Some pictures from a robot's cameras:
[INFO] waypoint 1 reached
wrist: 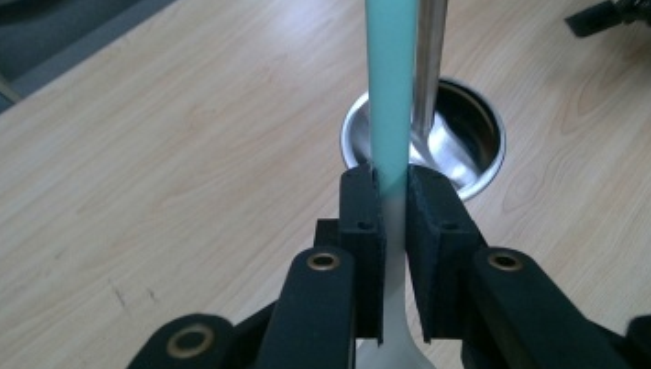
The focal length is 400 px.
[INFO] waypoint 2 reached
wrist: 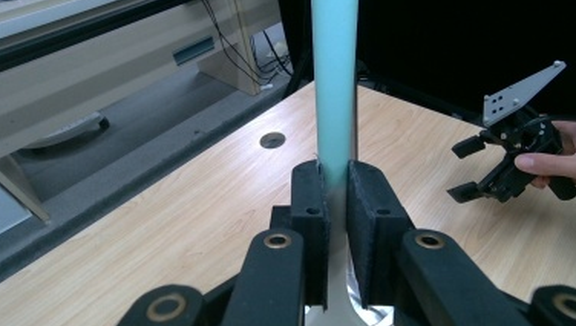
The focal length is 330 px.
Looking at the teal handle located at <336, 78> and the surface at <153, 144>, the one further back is the surface at <153, 144>.
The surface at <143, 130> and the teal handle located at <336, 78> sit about 207.8 cm from each other.
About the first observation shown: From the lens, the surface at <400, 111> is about 9.0 cm away.
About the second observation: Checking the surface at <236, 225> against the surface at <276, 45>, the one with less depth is the surface at <236, 225>.
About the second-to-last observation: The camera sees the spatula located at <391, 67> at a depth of 8.3 cm.
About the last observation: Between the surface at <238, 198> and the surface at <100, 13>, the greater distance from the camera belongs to the surface at <100, 13>.
